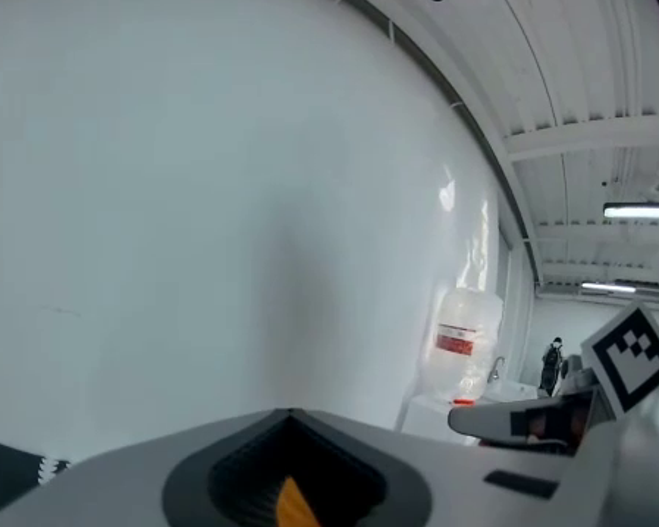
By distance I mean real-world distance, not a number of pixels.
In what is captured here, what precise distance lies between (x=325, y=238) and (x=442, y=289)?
687 millimetres

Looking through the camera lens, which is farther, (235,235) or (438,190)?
(438,190)

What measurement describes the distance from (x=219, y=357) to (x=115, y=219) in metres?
0.351

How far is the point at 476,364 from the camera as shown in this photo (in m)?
0.698

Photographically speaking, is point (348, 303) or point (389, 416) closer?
point (348, 303)

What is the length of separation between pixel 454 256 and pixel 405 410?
2.496ft

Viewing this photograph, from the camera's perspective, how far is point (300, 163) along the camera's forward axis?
56.3 cm

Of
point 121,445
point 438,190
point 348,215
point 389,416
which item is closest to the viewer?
point 121,445

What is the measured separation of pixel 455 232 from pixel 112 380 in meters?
1.408

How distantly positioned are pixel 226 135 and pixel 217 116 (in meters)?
0.054

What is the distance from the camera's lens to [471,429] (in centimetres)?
16.6

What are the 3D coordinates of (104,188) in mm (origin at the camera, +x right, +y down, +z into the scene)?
(-402, -166, 283)

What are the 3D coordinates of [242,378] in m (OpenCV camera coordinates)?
(-0.190, 0.257, 0.425)

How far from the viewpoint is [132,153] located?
31.8cm

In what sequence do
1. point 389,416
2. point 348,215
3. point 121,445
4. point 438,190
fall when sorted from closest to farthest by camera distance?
1. point 121,445
2. point 348,215
3. point 389,416
4. point 438,190

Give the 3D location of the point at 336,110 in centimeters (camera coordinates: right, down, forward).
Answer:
(3.9, -48.3, 66.2)

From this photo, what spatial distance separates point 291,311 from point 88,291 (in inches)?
17.16

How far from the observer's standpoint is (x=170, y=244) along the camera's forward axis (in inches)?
14.22

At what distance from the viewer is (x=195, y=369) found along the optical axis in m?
0.363

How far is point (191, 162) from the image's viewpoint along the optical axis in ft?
1.295

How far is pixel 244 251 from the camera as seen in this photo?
45.6 cm

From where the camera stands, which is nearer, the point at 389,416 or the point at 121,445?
the point at 121,445

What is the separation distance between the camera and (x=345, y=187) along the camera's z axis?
655mm
